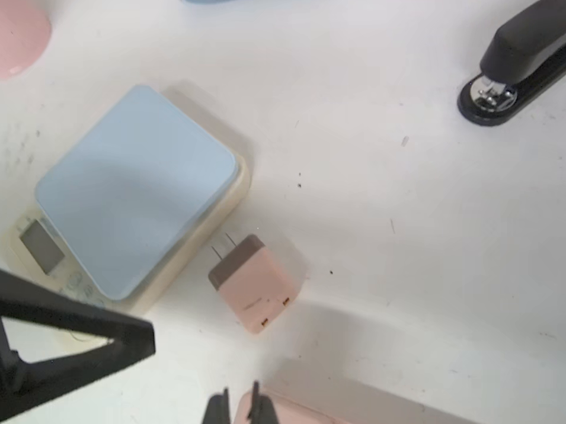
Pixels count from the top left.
Width-wise, the pink plug adapter at (256,286) comes in at 40 millimeters.
Measured from the camera, the pink plug adapter at (256,286) is 248 millimeters away.
